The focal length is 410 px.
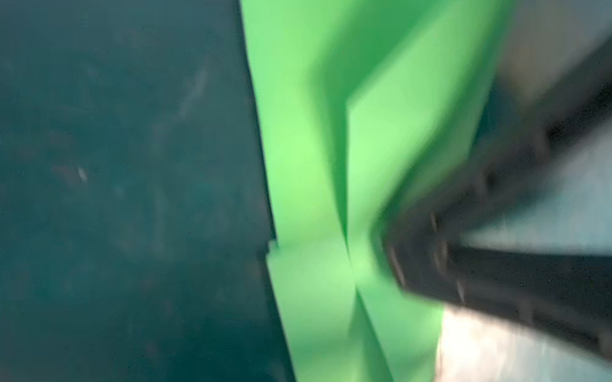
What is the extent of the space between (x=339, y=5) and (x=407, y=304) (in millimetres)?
75

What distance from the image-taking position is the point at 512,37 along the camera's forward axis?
0.110 m

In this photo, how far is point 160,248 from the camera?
100 millimetres

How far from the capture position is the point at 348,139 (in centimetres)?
10.3

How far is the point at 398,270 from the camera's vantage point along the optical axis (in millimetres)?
97

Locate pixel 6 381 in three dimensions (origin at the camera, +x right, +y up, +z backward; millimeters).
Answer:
(-57, -34, -97)

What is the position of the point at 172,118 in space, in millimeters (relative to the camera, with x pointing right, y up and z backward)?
(-29, 15, -99)

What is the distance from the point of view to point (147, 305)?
9.9 centimetres

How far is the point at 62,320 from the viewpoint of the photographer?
98 mm

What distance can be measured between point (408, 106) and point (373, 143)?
14 millimetres

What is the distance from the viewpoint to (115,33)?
0.097 m

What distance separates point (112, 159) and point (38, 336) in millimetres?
36

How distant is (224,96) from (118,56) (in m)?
0.022

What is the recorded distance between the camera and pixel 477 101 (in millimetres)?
109

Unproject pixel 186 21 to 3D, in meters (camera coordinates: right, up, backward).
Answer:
(-0.026, 0.036, -0.099)

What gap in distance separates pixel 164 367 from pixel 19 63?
0.066 m

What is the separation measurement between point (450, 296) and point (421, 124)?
42mm

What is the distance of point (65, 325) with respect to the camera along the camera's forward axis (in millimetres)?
98
